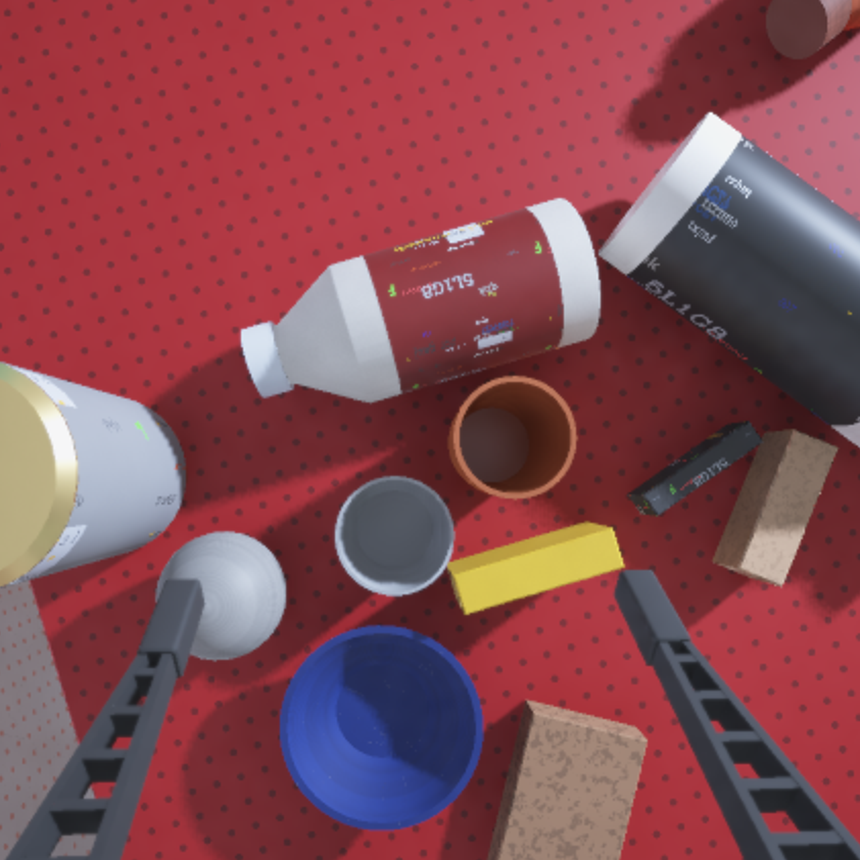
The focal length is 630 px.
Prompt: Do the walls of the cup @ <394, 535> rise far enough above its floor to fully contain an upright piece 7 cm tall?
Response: Nope.

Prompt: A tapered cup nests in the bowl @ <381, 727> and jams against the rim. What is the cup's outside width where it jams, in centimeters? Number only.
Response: 8

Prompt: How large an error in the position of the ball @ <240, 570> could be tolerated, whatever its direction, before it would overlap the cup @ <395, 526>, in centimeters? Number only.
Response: 3

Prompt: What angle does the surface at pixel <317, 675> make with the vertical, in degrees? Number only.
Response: 43

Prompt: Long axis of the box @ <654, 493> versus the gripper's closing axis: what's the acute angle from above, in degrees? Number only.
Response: 34

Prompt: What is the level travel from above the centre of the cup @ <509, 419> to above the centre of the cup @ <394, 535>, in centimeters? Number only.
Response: 6

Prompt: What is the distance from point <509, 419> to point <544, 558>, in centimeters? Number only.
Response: 7

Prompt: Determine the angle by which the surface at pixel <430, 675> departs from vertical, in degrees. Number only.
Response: 48

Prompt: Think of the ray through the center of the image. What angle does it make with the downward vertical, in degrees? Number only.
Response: 5

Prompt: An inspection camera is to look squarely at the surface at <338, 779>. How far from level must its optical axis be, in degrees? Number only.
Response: 45

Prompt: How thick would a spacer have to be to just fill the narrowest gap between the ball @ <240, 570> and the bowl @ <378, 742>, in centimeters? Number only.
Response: 2

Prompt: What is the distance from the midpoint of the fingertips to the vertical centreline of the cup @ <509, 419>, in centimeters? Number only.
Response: 6

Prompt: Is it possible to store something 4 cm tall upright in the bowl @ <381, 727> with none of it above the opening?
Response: Nope.

